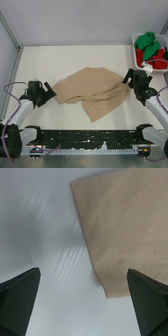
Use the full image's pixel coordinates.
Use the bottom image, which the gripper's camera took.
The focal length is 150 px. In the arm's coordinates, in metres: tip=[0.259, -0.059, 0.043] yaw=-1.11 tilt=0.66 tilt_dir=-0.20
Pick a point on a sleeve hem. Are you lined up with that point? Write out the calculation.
Sleeve hem: pixel (102, 255)
Going straight down, the gripper lands at: (69, 257)
Offset right in the picture: about 0.046 m
Offset up in the picture: about -0.005 m
Picture right, in the arm's axes = (cos(yaw), sin(yaw)) = (cos(-1.11), sin(-1.11)) = (0.445, -0.896)
Picture up, in the arm's axes = (-sin(yaw), cos(yaw)) = (0.896, 0.445)
Move = offset right * picture right + offset up * picture up = 0.046 * (0.445, -0.896) + (-0.005) * (0.896, 0.445) = (0.016, -0.043) m
Target = tip + move = (0.259, -0.059) + (0.016, -0.043) = (0.275, -0.102) m
Length of the move = sqrt(0.016^2 + (-0.043)^2) = 0.046 m
Lined up (within 0.02 m)? 0.046 >= 0.02, so no
